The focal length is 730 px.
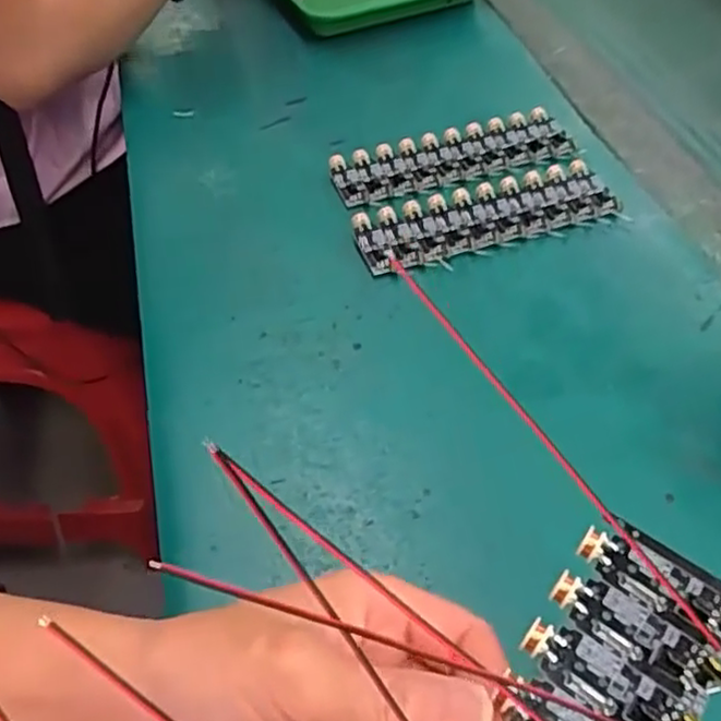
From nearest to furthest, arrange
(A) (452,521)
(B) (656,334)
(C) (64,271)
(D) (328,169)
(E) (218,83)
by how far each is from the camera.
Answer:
(A) (452,521)
(B) (656,334)
(D) (328,169)
(E) (218,83)
(C) (64,271)

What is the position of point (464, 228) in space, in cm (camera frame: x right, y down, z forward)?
(5.9, -7.6, 42.2)

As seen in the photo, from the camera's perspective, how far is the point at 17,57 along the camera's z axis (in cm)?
48.8

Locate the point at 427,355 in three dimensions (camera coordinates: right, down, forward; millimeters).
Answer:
(33, -3, 363)

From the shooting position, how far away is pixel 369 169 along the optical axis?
459 mm

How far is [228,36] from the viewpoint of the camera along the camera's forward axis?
58.8 cm

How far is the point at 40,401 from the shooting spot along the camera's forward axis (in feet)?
4.04

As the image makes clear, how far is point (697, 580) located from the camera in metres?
0.20

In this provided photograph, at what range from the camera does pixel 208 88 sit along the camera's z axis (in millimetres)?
542

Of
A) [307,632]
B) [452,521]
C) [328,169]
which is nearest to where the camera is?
[307,632]

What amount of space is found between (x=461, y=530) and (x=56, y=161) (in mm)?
494

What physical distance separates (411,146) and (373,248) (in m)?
0.10

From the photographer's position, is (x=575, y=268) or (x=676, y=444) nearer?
(x=676, y=444)

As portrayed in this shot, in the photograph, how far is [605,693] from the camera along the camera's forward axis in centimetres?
18.5

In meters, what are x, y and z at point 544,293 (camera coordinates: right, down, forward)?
(0.097, -0.035, 0.389)

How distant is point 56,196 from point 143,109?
155mm

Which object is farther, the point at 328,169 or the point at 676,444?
the point at 328,169

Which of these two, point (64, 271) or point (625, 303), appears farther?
point (64, 271)

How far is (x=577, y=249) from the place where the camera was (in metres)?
0.42

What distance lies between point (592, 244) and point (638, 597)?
262mm

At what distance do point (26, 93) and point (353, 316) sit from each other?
0.32 meters

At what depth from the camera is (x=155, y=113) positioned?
0.53 meters

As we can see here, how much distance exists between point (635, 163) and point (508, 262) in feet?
0.44
